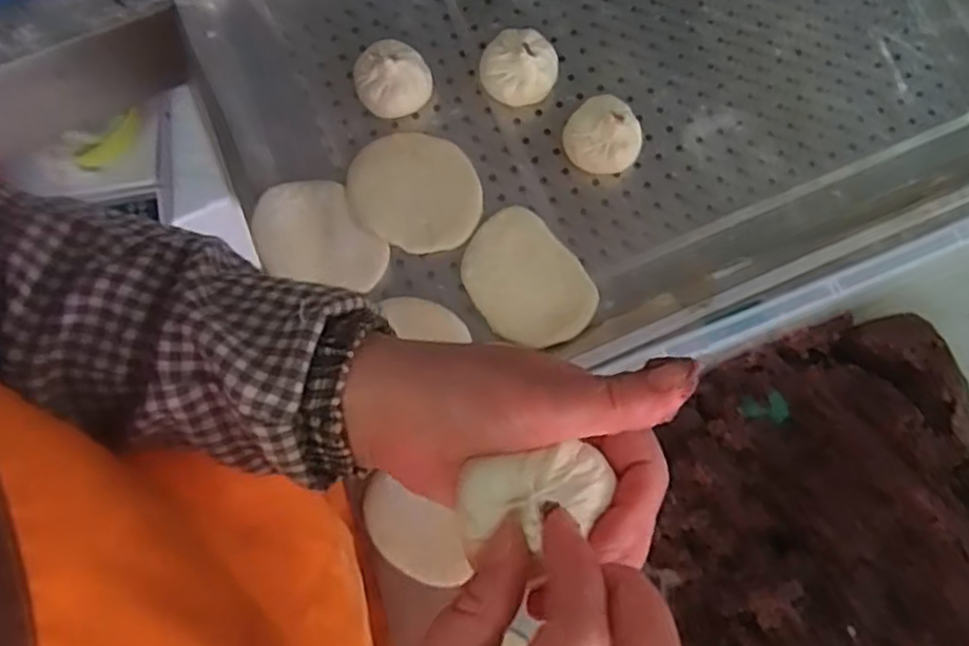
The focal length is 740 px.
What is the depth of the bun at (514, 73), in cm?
55.5
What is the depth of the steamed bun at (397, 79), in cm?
55.1
